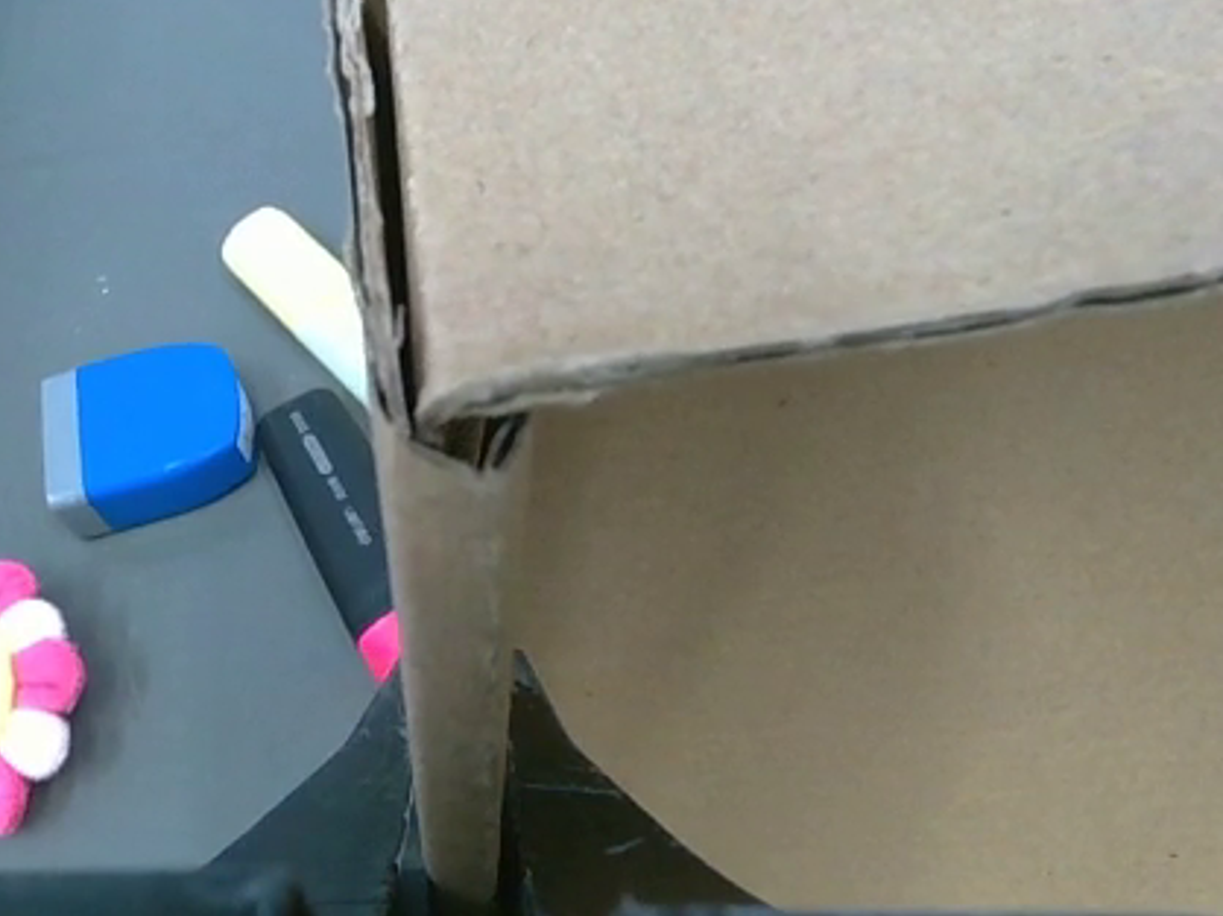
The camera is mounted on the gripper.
Would the test x > width / 2 evaluate to true for the blue eraser?
No.
If this photo were printed mirror-reversed across a two-page spread, which page would the blue eraser be on, right or left?
Right.
